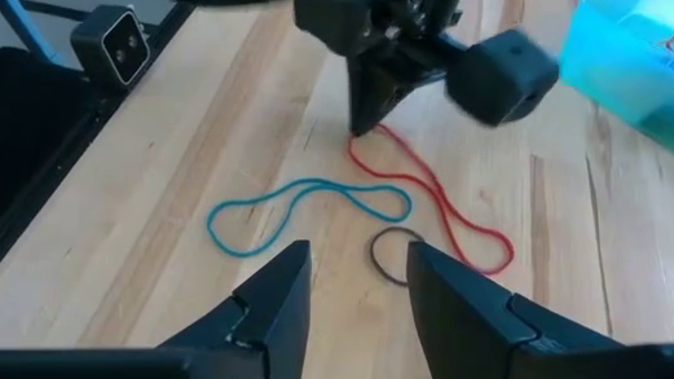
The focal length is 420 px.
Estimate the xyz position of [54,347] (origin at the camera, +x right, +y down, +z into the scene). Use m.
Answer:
(-0.152, 0.085, 0.222)

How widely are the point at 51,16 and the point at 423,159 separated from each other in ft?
6.593

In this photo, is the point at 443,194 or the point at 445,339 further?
the point at 443,194

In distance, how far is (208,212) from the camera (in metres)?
0.276

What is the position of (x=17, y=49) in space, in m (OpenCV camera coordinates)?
(-0.467, -0.204, 0.601)

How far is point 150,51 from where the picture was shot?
1.172ft

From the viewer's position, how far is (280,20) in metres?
0.402

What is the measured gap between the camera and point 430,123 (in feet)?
1.099

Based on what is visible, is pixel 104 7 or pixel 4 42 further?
pixel 4 42

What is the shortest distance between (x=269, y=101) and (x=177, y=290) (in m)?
0.165

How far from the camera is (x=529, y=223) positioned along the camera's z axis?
287 millimetres

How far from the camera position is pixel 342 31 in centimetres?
22.0

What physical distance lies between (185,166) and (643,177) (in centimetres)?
33.8

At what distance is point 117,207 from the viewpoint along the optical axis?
0.273 meters

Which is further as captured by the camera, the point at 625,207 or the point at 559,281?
the point at 625,207

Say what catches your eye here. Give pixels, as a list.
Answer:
- red band (441,198)

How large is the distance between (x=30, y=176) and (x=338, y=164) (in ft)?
0.695

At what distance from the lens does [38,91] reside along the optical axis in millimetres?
546
